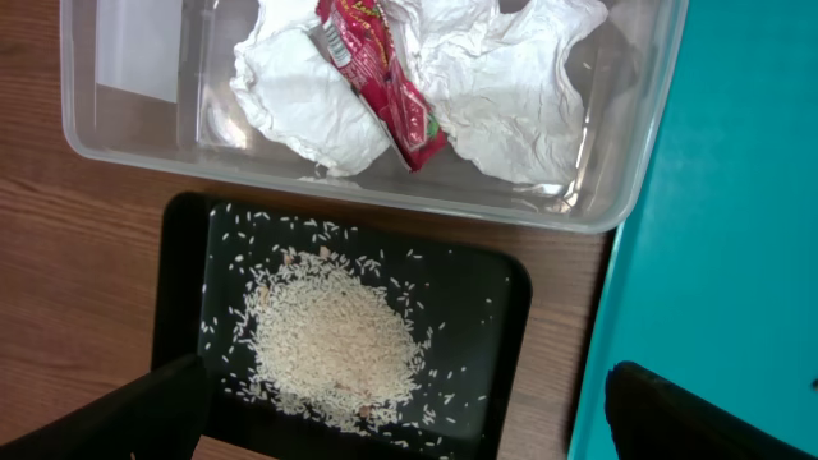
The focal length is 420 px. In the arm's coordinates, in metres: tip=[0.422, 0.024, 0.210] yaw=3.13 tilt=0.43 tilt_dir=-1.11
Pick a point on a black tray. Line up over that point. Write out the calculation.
Black tray: at (469, 275)
Where the gripper would land: (466, 256)
Offset right in the picture ≈ 0.003 m
Offset up in the picture ≈ -0.014 m
Picture right, in the arm's axes = (cos(yaw), sin(yaw)) = (cos(3.13), sin(3.13)) = (-1.000, 0.012)
Picture up, in the arm's axes = (-sin(yaw), cos(yaw)) = (-0.012, -1.000)
Move = offset right · picture right + offset up · picture up = 0.003 · (-1.000, 0.012) + (-0.014) · (-0.012, -1.000) = (-0.003, 0.014) m
Target = tip + move = (0.422, 0.024) + (-0.003, 0.014) = (0.419, 0.038) m
Distance to move = √((-0.003)² + 0.014²) = 0.014 m
Lined up already (within 0.02 m)? 0.014 < 0.02, so yes
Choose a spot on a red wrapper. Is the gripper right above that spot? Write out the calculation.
Red wrapper: at (355, 30)
Where the gripper would land: (466, 256)
Offset right in the picture ≈ -0.072 m
Offset up in the picture ≈ 0.149 m
Picture right, in the arm's axes = (cos(yaw), sin(yaw)) = (cos(3.13), sin(3.13)) = (-1.000, 0.012)
Picture up, in the arm's axes = (-sin(yaw), cos(yaw)) = (-0.012, -1.000)
Move = offset right · picture right + offset up · picture up = -0.072 · (-1.000, 0.012) + 0.149 · (-0.012, -1.000) = (0.070, -0.150) m
Target = tip + move = (0.422, 0.024) + (0.070, -0.150) = (0.492, -0.126) m
Distance to move = √(0.070² + (-0.150)²) = 0.166 m
Lined up (within 0.02 m)? 0.166 ≥ 0.02, so no
